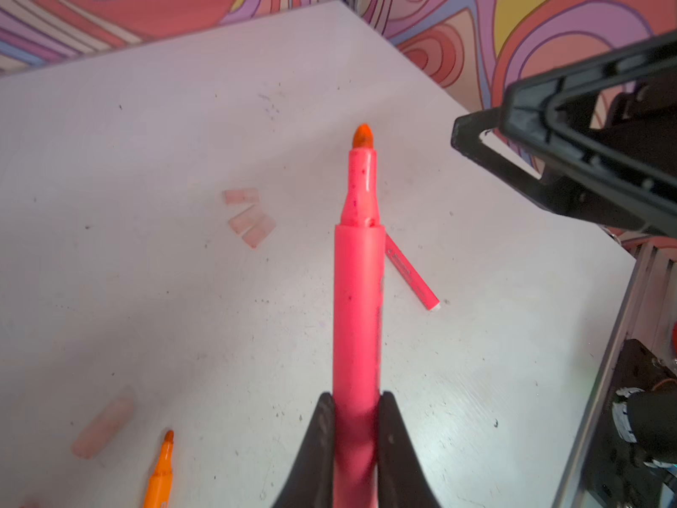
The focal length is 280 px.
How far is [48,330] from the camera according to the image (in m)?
0.247

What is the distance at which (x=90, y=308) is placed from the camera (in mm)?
258

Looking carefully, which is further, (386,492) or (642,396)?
(642,396)

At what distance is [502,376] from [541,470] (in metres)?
0.082

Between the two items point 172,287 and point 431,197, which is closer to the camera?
point 172,287

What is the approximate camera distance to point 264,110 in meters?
0.401

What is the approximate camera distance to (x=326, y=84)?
0.453 meters

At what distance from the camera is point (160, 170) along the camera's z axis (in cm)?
32.9

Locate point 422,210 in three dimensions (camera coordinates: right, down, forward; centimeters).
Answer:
(11.5, -5.5, 38.0)

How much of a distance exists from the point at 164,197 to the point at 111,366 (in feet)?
0.528

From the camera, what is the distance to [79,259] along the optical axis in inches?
10.77

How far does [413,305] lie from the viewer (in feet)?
1.047

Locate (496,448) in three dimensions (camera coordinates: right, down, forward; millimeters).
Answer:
(155, 177, 273)

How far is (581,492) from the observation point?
0.270 meters

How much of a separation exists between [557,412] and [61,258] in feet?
1.685

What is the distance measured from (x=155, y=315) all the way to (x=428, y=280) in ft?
0.929

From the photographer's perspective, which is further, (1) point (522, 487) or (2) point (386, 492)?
(1) point (522, 487)

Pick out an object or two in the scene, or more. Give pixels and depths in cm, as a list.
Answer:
- pink-red pen (359,286): 7.7 cm
